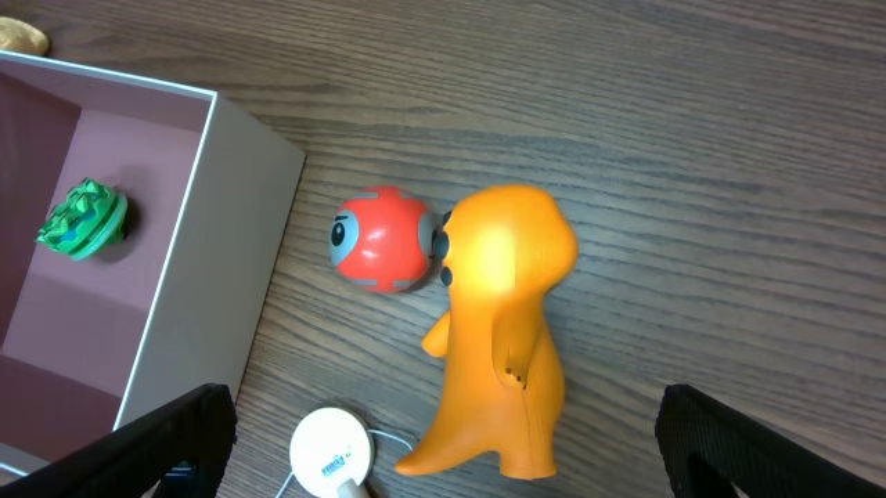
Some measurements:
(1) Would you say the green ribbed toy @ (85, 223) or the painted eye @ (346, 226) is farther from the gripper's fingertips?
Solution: green ribbed toy
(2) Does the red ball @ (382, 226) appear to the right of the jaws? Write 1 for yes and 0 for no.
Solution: 0
